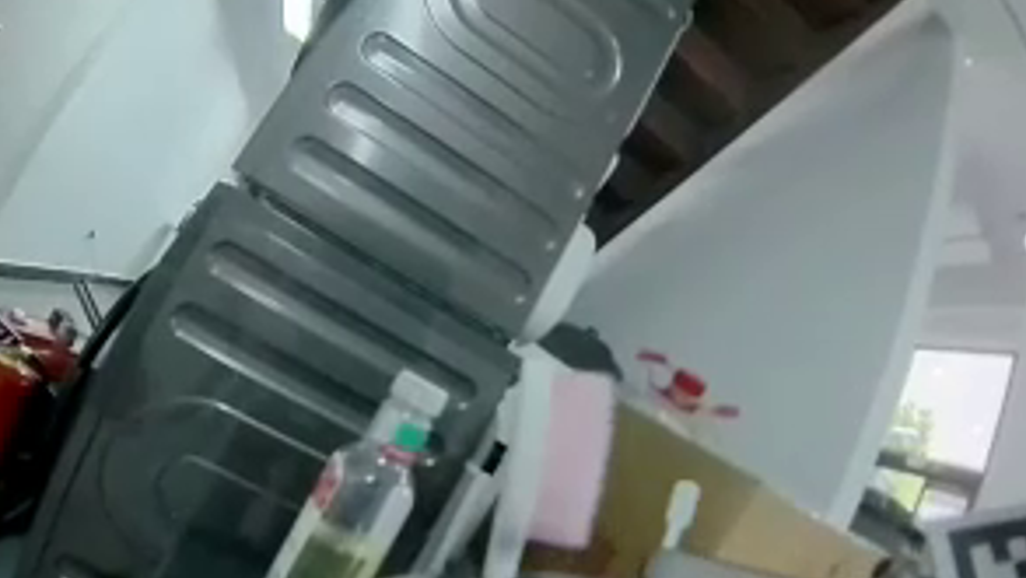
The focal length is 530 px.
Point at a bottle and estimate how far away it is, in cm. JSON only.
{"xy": [337, 544], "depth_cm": 34.5}
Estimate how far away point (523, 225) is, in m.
0.78
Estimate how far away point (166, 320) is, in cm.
63.0
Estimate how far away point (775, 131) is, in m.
1.83
